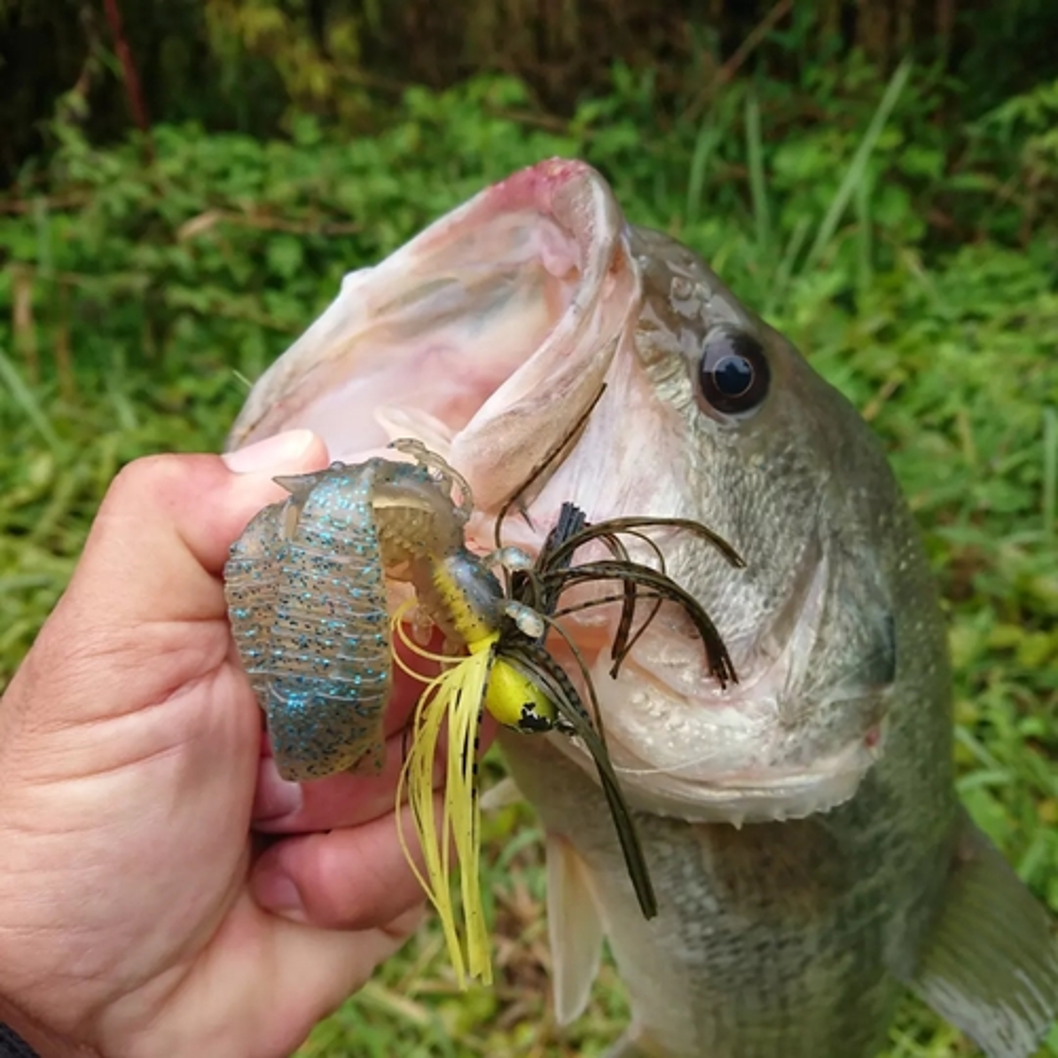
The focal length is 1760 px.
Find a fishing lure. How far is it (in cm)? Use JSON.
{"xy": [475, 612], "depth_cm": 32.3}
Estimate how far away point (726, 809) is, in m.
0.385
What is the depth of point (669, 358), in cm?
36.8
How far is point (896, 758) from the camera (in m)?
0.412
